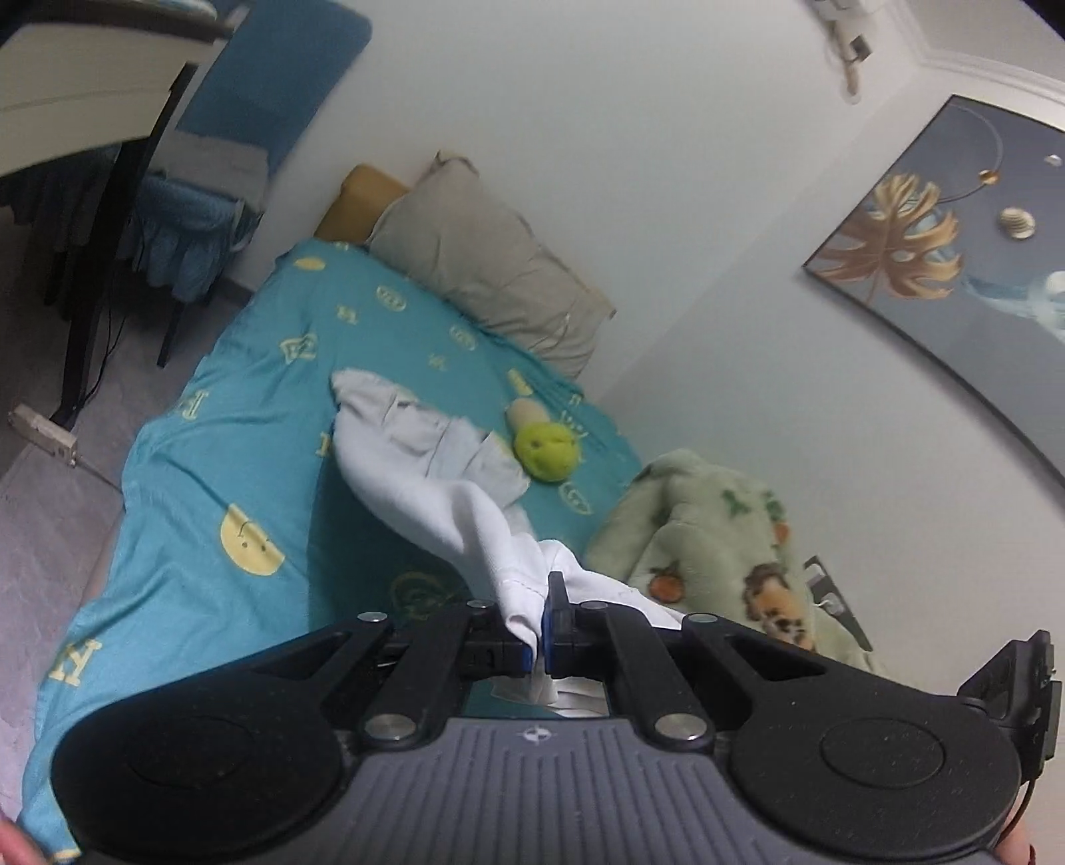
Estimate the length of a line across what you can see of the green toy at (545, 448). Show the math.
Real size ≈ 17.9 cm
Edge pixels: (505, 413), (572, 472)
Apparent size = sqrt((572 - 505)^2 + (472 - 413)^2) = 89 px
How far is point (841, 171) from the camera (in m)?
1.204
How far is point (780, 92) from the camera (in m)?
1.113
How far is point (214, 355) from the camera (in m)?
0.560
